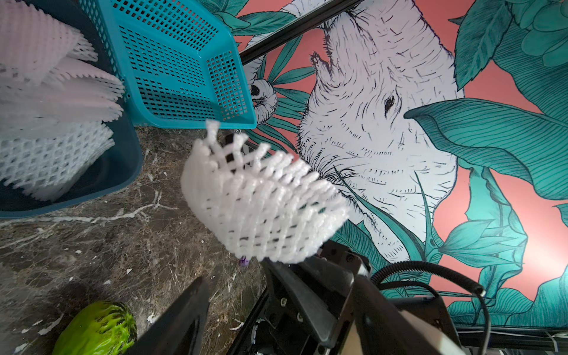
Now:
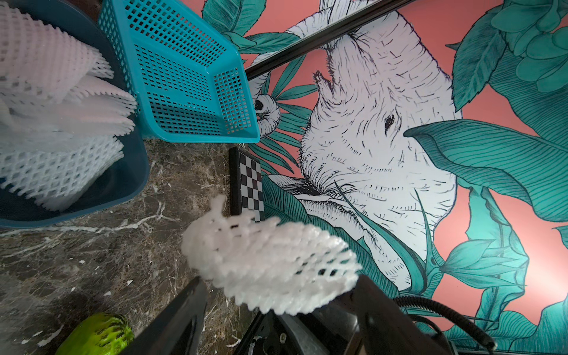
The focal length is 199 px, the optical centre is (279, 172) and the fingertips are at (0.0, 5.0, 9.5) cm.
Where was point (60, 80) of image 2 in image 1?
[37, 61]
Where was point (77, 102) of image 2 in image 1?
[58, 85]
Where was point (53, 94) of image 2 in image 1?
[30, 76]
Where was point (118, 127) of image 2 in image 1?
[105, 112]
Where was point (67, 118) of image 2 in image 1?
[47, 102]
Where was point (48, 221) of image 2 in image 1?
[39, 211]
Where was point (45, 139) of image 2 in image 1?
[26, 126]
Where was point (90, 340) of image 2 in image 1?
[91, 327]
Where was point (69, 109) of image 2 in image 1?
[50, 92]
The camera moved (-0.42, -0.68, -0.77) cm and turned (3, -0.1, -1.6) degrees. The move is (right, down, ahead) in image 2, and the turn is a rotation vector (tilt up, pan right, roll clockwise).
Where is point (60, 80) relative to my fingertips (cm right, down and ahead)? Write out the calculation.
In image 1: (37, 61)
Lens distortion: small, but non-square pixels can throw off triangulation
Depth by eye ≈ 19.2 cm
Right of the camera ≈ -21.1 cm
Down from the camera ≈ -8.3 cm
Offset = (right, down, depth) - fingertips = (-21.1, -8.3, 19.2) - (0.0, 5.0, 9.5) = (-21.1, -13.3, 9.7) cm
Between the fingers? no
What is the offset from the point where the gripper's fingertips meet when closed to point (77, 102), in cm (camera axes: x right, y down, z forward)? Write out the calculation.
In image 1: (58, 85)
Lens distortion: small, but non-square pixels can throw off triangulation
Depth by eye ≈ 20.4 cm
Right of the camera ≈ -20.7 cm
Down from the camera ≈ -6.7 cm
Offset = (right, down, depth) - fingertips = (-20.7, -6.7, 20.4) - (0.0, 5.0, 9.5) = (-20.7, -11.7, 10.9) cm
Between the fingers? no
